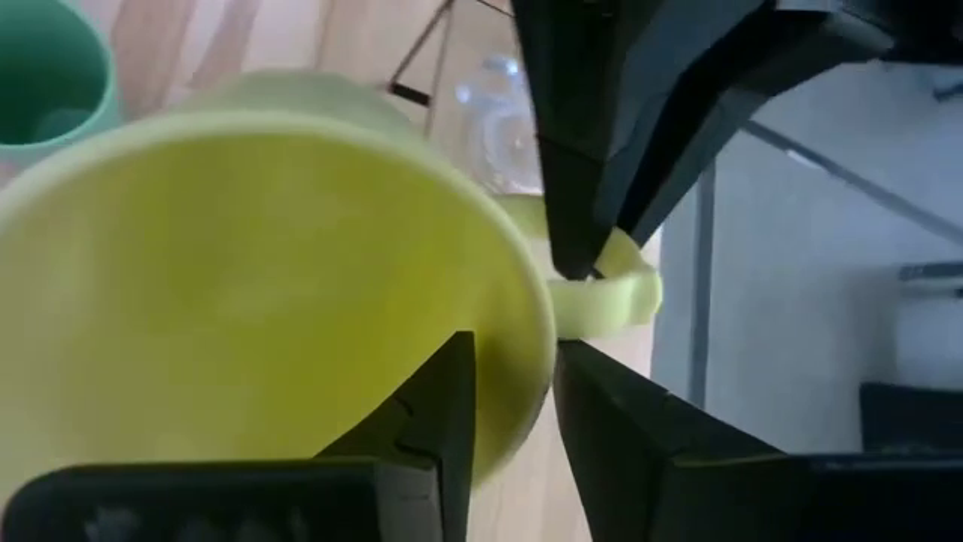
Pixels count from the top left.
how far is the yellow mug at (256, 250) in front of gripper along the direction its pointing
2 cm
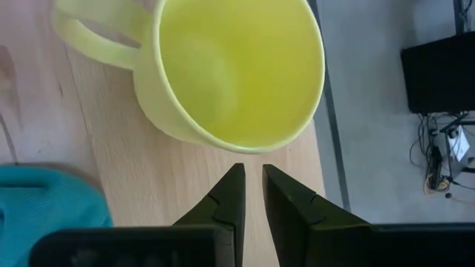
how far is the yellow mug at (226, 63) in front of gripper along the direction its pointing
7 cm
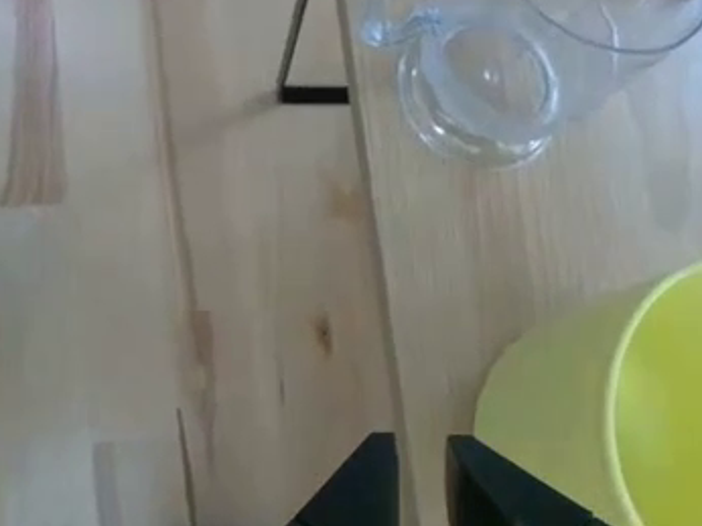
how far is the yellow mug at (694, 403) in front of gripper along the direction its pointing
9 cm
